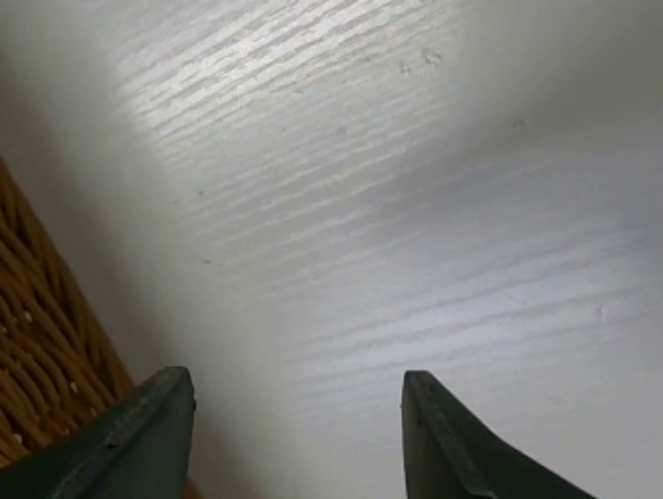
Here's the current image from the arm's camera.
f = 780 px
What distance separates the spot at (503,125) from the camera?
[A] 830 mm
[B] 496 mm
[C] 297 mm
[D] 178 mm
D
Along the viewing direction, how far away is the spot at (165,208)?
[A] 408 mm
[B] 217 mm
B
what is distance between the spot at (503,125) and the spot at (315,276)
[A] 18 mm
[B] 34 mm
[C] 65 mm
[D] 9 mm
C
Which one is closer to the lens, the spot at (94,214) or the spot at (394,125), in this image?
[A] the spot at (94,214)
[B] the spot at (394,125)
B
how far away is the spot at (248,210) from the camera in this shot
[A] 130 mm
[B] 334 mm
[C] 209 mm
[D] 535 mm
C
